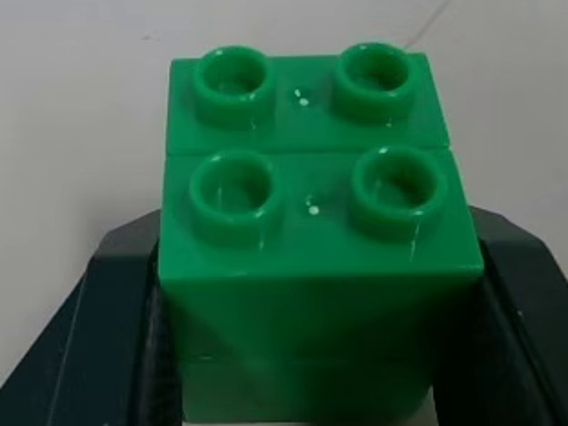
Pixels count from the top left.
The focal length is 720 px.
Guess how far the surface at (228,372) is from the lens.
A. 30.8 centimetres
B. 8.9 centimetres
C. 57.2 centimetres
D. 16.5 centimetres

B. 8.9 centimetres

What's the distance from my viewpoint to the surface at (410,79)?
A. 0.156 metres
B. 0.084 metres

B. 0.084 metres

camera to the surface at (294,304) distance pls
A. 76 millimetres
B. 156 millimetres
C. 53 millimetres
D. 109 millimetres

A. 76 millimetres

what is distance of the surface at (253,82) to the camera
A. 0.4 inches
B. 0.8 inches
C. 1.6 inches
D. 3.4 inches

D. 3.4 inches

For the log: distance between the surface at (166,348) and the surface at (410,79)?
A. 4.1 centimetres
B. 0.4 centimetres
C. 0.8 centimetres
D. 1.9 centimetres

A. 4.1 centimetres

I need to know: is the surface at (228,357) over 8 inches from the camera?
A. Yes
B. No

B. No

